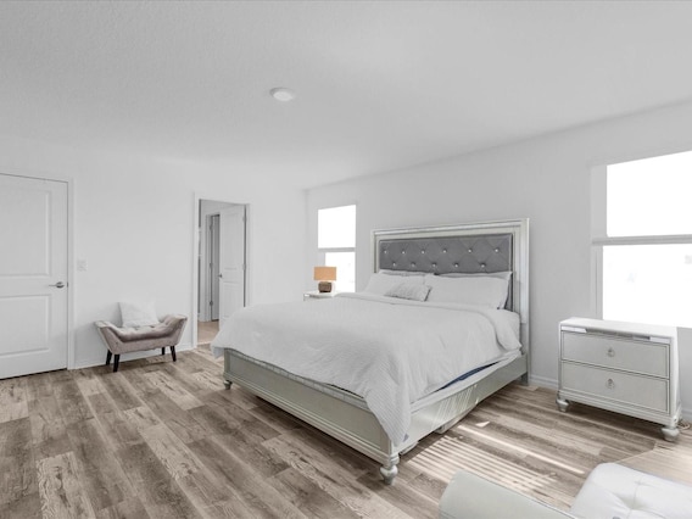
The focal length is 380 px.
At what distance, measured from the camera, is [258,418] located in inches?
111

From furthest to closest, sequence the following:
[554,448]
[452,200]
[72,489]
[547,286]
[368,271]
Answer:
[368,271]
[452,200]
[547,286]
[554,448]
[72,489]

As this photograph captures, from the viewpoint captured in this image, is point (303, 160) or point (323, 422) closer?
point (323, 422)

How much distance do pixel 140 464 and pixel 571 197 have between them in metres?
3.82

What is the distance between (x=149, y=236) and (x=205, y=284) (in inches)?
107

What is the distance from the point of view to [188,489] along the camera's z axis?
1.97 meters

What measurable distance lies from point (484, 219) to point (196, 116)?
293 centimetres

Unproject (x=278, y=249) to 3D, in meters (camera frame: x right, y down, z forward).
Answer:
(-1.04, -0.16, 5.84)

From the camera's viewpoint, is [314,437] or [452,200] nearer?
[314,437]

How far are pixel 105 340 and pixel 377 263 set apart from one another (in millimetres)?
3174

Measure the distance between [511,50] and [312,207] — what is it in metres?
4.27

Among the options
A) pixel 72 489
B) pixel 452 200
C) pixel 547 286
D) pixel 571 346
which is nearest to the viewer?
pixel 72 489

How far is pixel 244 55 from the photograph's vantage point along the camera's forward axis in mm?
2190

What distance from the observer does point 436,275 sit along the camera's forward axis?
4.13 m

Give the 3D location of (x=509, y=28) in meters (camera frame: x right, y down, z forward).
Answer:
(0.84, -1.18, 1.95)

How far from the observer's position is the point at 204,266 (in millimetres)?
7059

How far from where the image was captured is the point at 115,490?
1945 millimetres

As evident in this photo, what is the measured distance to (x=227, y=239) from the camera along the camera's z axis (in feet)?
19.7

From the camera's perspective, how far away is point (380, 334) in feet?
7.48

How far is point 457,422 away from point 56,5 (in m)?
3.37

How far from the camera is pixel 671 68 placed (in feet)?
7.74

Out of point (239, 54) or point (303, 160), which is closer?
point (239, 54)

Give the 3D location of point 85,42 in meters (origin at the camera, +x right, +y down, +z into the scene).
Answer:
(-1.42, -1.18, 2.05)
